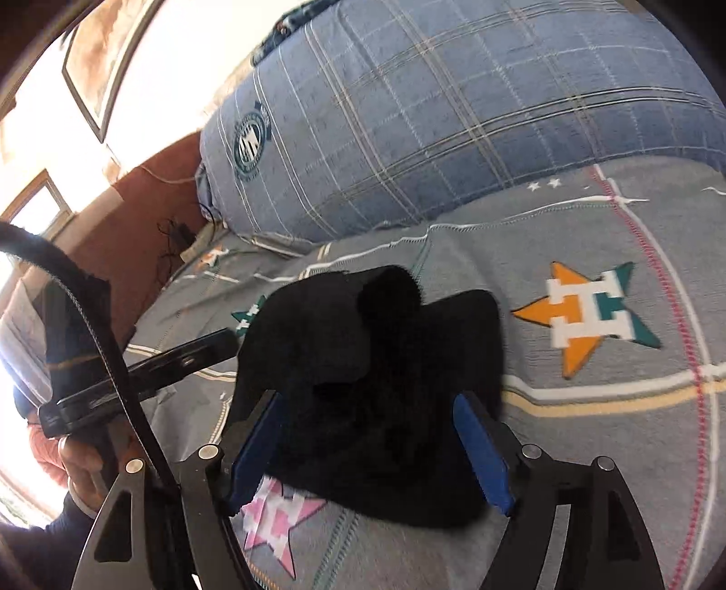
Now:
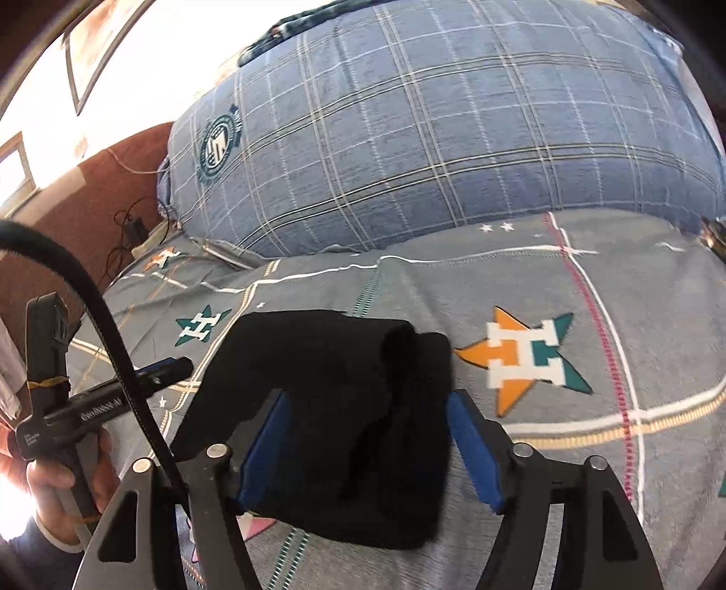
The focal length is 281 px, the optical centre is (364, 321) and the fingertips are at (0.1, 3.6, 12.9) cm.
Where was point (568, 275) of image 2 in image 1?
[622, 224]
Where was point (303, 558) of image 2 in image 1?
[352, 541]
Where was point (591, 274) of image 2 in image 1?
[645, 222]
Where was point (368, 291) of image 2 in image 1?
[419, 261]
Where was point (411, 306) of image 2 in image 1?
[462, 271]
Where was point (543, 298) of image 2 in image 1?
[600, 249]
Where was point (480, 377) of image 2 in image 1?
[544, 336]
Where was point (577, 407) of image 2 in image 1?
[647, 364]
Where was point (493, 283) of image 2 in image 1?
[546, 239]
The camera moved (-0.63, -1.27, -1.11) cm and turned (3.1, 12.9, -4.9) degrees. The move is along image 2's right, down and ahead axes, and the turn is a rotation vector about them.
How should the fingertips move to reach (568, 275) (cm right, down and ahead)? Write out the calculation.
In image 1: (622, 224)
Lens distortion: too large to triangulate
Depth by eye ~ 21.6 cm
Right of the camera ~ 19.7 cm
Down from the camera ~ -4.5 cm
From the fingertips = (right, down, depth) - fingertips = (19.7, -4.5, 21.6) - (0.1, 3.6, 12.9) = (19.6, -8.1, 8.7) cm
Between the fingers? no
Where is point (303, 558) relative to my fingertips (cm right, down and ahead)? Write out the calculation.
In image 1: (352, 541)
Lens distortion: too large to triangulate
Depth by eye ~ 13.0 cm
Right of the camera ~ -3.9 cm
Down from the camera ~ 15.3 cm
From the fingertips = (right, down, depth) - fingertips = (-3.9, 15.3, 13.0) - (0.1, 3.6, 12.9) = (-4.0, 11.7, 0.1) cm
Between the fingers? no
